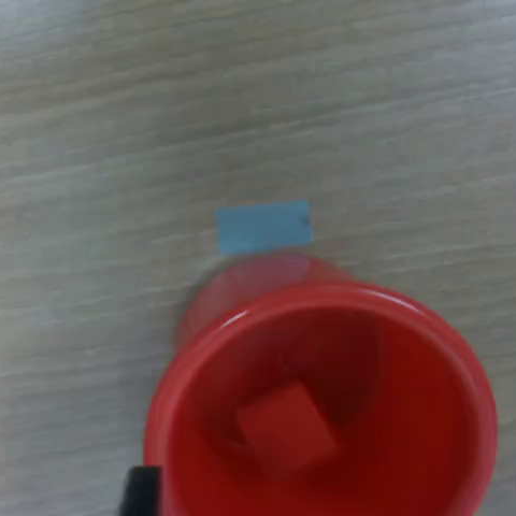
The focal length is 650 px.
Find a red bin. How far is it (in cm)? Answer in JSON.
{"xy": [316, 392], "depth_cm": 24.6}
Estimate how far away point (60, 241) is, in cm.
23.4
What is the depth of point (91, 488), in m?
0.26
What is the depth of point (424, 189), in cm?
23.7
